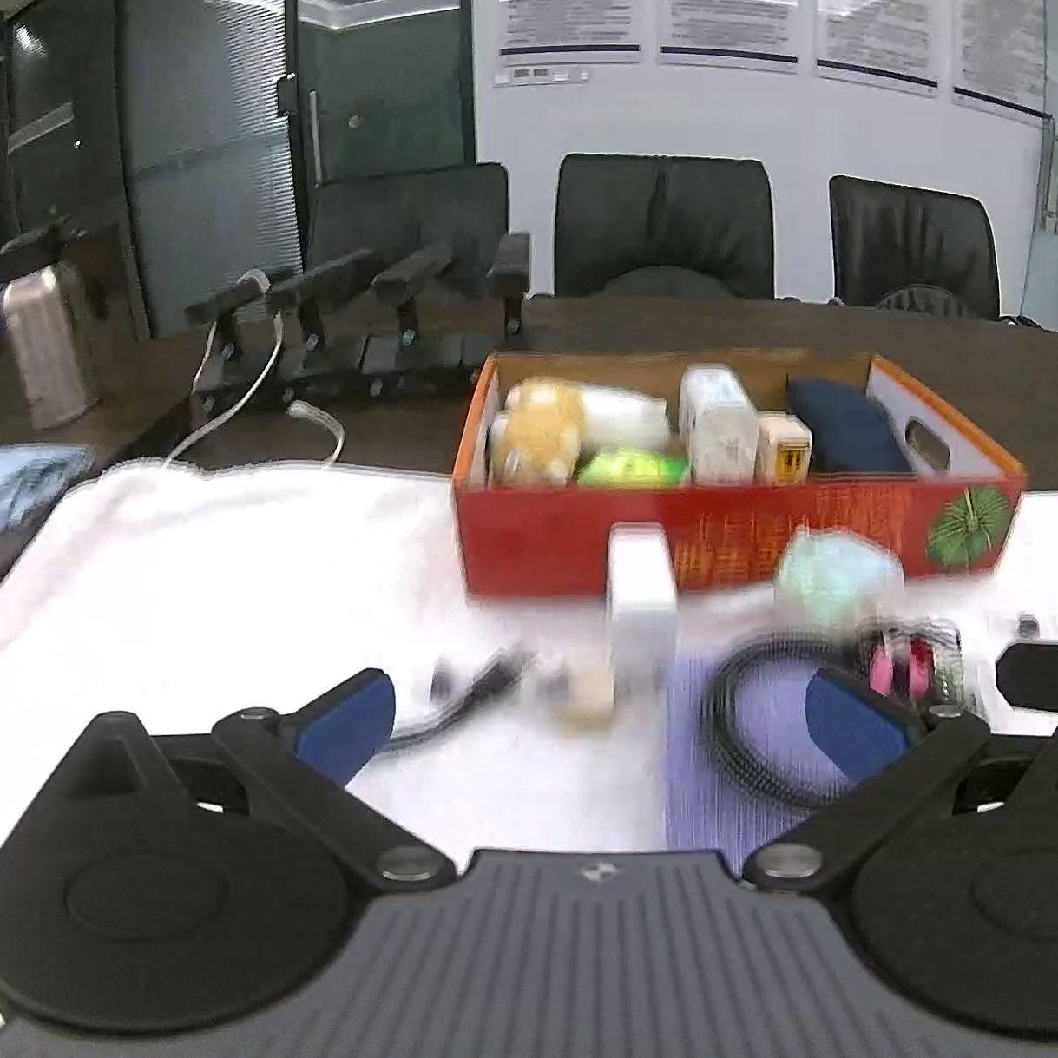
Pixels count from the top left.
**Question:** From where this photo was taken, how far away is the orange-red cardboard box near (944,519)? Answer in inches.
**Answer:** Maybe 13.0 in.

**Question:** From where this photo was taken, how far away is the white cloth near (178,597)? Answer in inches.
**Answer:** Maybe 13.4 in.

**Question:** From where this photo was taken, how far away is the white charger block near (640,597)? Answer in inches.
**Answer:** Maybe 10.8 in.

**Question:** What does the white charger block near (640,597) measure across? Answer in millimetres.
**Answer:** Roughly 30 mm.

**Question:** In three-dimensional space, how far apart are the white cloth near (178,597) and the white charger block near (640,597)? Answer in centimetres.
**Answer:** Just about 28.8 cm.

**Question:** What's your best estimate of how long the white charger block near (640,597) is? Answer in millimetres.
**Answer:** I'd say 80 mm.

